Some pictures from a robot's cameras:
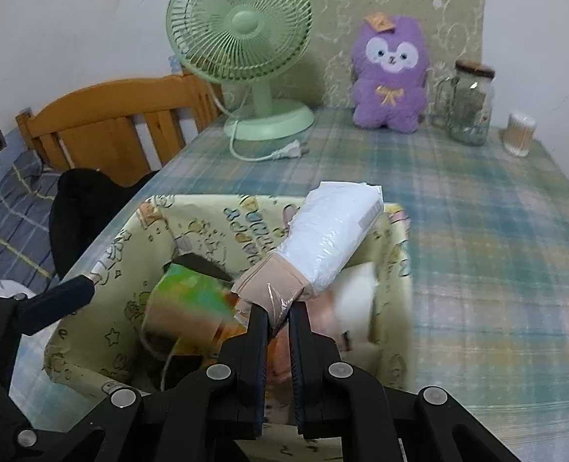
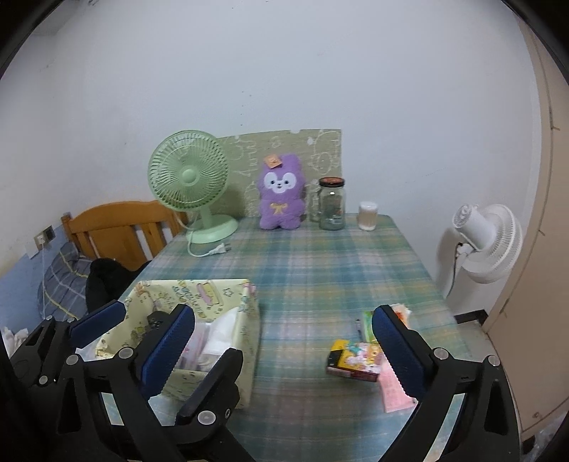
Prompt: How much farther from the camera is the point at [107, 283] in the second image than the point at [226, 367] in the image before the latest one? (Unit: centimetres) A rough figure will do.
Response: 61 centimeters

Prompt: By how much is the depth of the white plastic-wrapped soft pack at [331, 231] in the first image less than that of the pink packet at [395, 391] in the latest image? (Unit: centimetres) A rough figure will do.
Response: 7 centimeters

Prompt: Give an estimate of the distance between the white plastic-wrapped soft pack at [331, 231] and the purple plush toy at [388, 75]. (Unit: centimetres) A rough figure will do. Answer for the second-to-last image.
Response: 43 centimeters

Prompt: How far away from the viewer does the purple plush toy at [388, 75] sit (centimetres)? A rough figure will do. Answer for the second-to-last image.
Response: 44 centimeters

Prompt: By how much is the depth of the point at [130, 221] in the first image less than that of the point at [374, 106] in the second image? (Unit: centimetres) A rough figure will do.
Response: 31 centimeters

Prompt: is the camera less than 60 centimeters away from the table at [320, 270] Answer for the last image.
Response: yes

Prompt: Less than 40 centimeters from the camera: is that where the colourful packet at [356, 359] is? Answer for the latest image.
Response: yes

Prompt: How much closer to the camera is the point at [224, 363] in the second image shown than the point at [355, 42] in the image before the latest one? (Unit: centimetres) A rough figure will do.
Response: 41 centimeters

